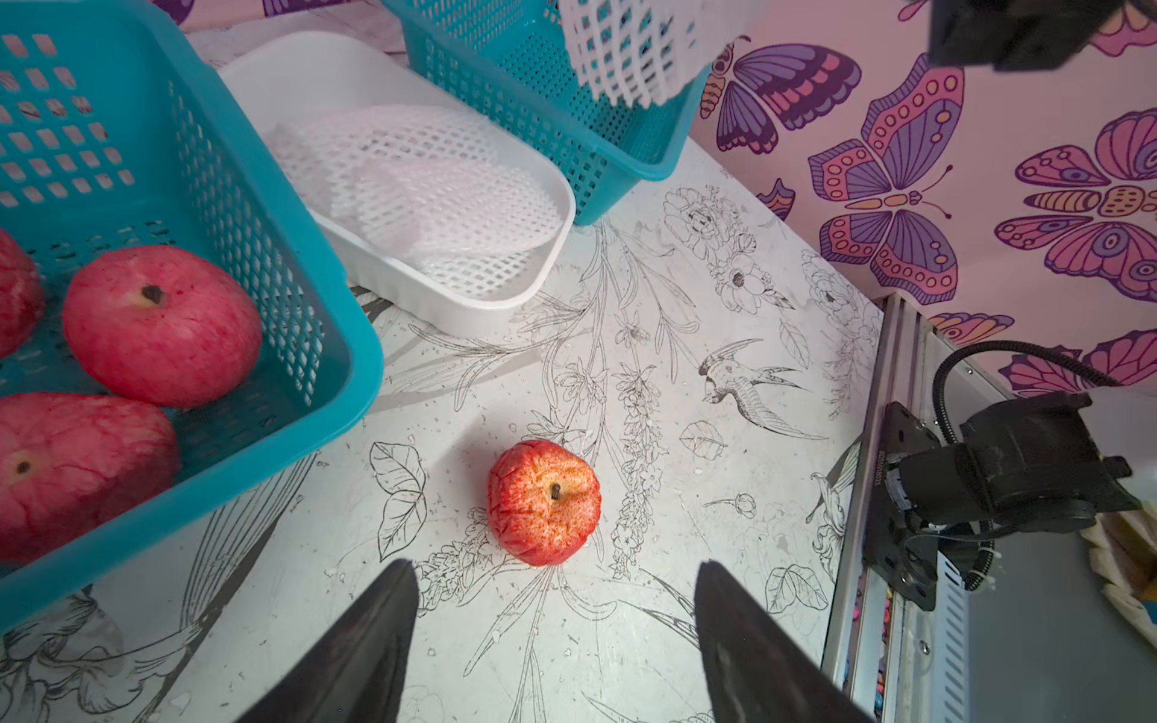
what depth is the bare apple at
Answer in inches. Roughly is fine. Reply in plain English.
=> The distance from the camera to the bare apple comes out to 9 inches.
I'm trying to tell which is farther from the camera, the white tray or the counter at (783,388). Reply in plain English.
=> As for the white tray and the counter, the farther away is the counter.
